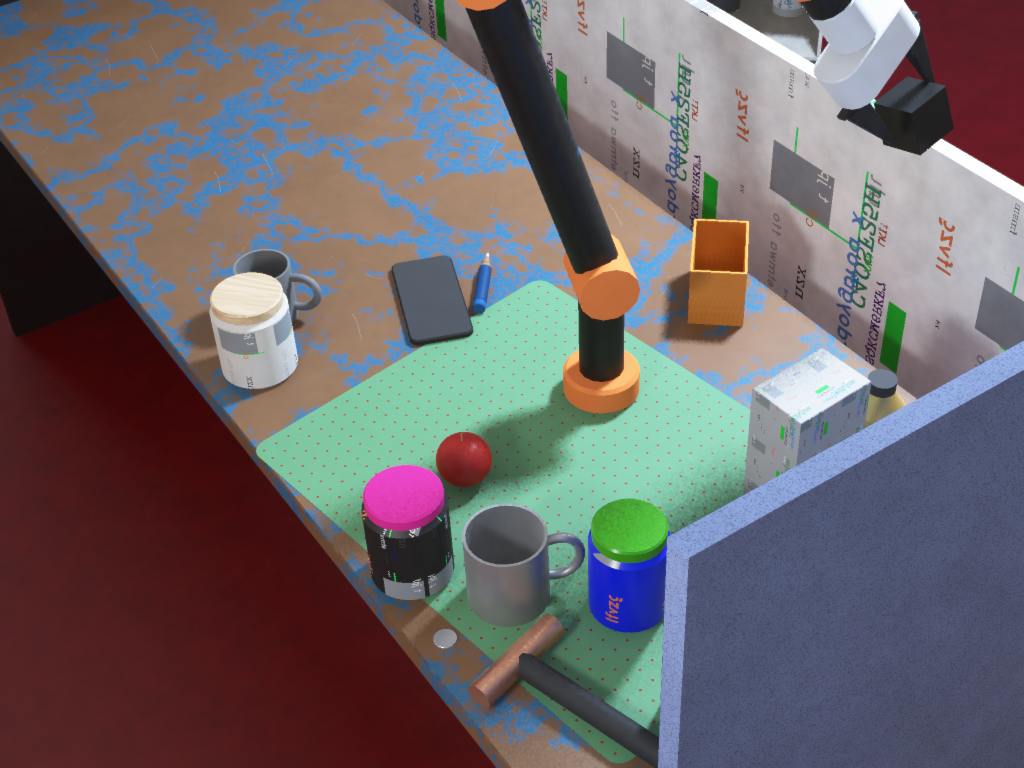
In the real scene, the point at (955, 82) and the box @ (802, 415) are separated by 7 feet, point to point.
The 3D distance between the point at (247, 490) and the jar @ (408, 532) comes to 4 feet.
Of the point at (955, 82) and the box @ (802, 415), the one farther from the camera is the point at (955, 82).
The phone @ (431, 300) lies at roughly 6 feet from the camera.
